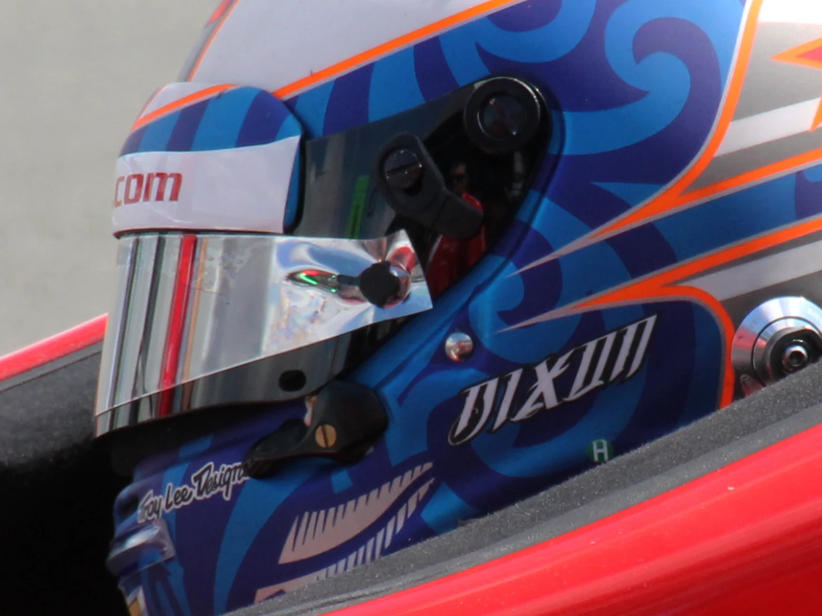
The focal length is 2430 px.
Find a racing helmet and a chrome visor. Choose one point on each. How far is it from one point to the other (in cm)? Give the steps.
Racing helmet: at (533, 189), depth: about 75.7 cm
Chrome visor: at (242, 318), depth: about 76.6 cm
Difference across the image: about 10.0 cm
Depth difference = 76.6 - 75.7 = 0.9 cm
Straight-line distance = sqrt(difference across the image^2 + depth difference^2) = sqrt(10.0^2 + 0.9^2) = 10.0 cm
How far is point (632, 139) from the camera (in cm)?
75.1
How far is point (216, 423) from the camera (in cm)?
79.2
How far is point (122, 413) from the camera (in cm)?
79.9
